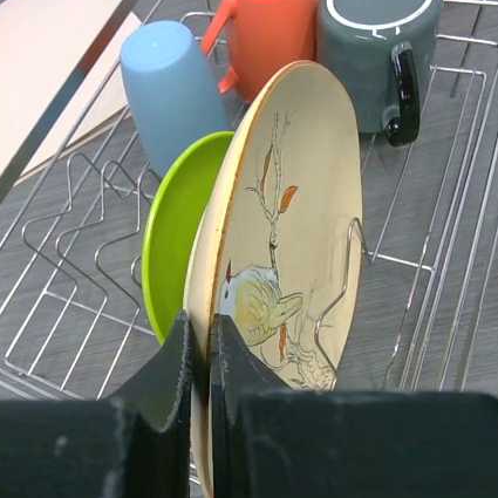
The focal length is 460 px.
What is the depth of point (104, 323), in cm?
37.4
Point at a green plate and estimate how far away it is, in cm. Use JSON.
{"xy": [181, 202], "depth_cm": 25.0}
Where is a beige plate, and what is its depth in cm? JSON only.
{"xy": [287, 192], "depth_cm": 21.1}
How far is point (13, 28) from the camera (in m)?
0.57
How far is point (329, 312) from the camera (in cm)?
27.0
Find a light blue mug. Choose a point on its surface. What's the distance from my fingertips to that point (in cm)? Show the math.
Where the fingertips would meet: at (206, 328), depth ~ 14.9 cm
Light blue mug: at (175, 100), depth ~ 31.1 cm
Ahead = object depth - fingertip depth = 31.1 - 14.9 = 16.2 cm
Right of the fingertips ~ -2.5 cm
Down from the fingertips ~ -13.5 cm
Total distance = sqrt(ahead**2 + right**2 + down**2) = sqrt(16.2**2 + (-2.5)**2 + (-13.5)**2) = 21.2 cm
